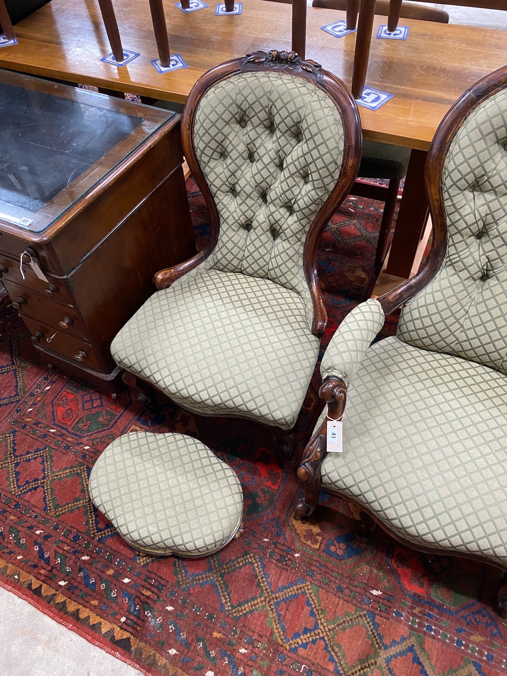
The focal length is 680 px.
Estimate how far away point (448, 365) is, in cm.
179.9
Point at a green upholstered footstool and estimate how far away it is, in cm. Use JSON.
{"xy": [167, 494], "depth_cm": 186.7}
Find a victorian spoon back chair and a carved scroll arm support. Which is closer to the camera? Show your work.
Victorian spoon back chair: pixel (252, 242), depth ≈ 198.8 cm
Carved scroll arm support: pixel (320, 446), depth ≈ 168.7 cm
Compare the depths: 168.7 < 198.8
Closer to the camera: carved scroll arm support
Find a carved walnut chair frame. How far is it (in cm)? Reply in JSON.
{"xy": [322, 215], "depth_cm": 185.4}
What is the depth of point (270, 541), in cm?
194.0
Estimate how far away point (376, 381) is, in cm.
177.3
